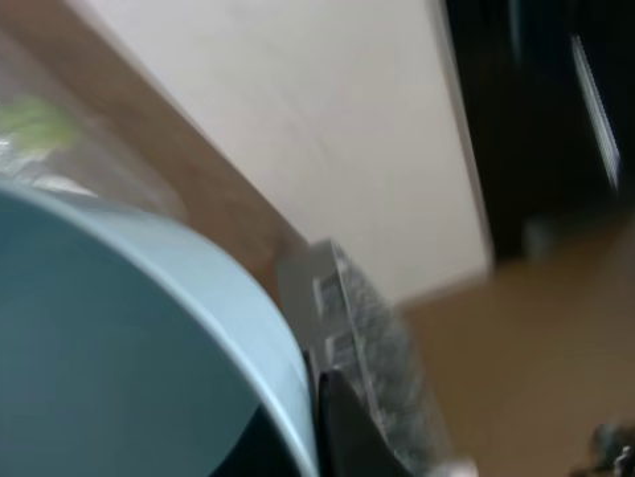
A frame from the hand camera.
Point x=327, y=48 sits 0.564 m from the camera.
Comparing point x=410, y=361 with point x=158, y=400, the object at greater depth is point x=410, y=361.
Between point x=410, y=361 and point x=327, y=48, the distance is 0.718 m.
Looking through the camera, point x=3, y=406 is about 0.114 m away.
